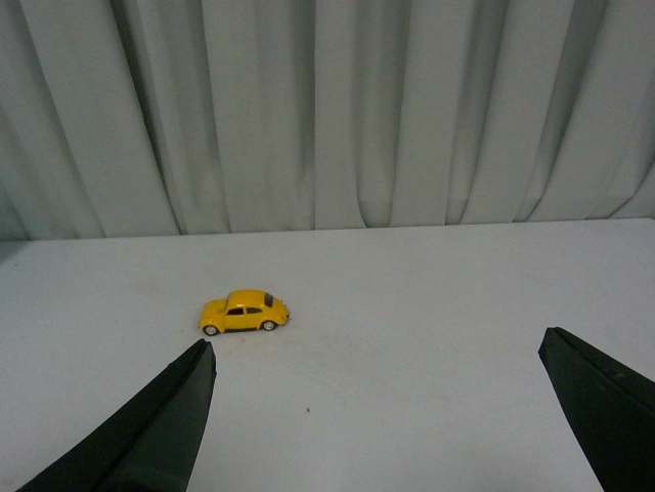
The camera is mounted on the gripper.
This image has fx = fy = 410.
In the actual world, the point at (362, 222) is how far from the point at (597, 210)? 0.388 meters.
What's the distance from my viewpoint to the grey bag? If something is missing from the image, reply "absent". absent
